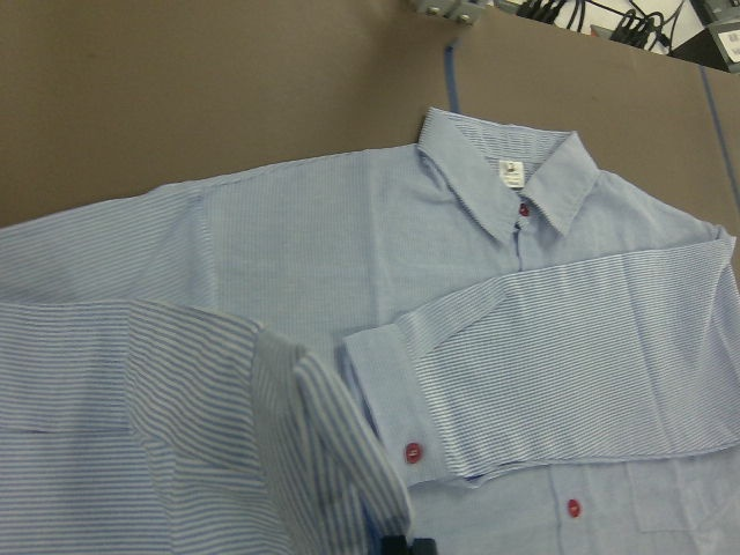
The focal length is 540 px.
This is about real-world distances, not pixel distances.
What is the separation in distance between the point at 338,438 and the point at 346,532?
0.030 m

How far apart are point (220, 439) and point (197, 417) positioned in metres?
0.014

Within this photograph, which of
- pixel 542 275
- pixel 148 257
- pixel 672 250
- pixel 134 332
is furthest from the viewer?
pixel 672 250

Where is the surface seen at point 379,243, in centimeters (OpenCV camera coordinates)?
(0.7, -2.7, 38.9)

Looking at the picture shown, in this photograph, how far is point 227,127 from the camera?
361mm

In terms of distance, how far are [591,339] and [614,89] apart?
0.293 m

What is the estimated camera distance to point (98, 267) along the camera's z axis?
30.1 centimetres

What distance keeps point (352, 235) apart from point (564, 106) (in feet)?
0.955

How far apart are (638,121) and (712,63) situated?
0.347m

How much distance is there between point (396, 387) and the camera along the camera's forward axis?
362 millimetres

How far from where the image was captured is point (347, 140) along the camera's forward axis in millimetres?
403

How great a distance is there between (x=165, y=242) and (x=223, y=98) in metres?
0.113

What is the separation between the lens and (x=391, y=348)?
36.8 cm

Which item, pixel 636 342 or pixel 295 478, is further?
pixel 636 342

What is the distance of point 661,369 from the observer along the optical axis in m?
0.492

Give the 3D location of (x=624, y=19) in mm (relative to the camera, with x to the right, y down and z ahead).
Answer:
(343, -353, 723)

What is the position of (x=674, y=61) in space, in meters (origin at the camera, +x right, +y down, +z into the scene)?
(0.370, -0.266, 0.652)

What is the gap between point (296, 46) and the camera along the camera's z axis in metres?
0.405

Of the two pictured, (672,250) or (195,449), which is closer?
(195,449)

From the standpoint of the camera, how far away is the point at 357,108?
415mm

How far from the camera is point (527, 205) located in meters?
0.465

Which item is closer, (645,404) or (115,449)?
(115,449)

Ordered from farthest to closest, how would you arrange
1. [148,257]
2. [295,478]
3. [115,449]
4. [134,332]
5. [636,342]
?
[636,342] → [148,257] → [115,449] → [134,332] → [295,478]
